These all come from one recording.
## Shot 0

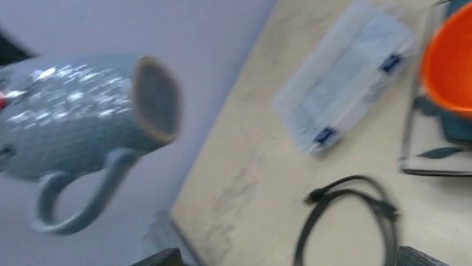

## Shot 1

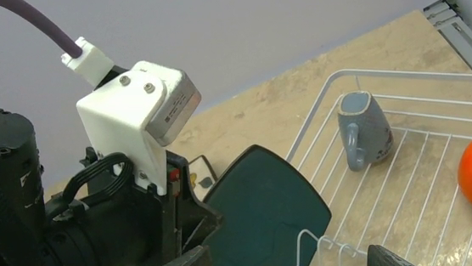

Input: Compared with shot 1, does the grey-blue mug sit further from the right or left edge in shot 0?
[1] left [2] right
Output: [2] right
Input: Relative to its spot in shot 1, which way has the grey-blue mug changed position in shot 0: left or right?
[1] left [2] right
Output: [1] left
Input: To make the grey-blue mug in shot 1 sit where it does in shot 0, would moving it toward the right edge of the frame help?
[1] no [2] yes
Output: [1] no
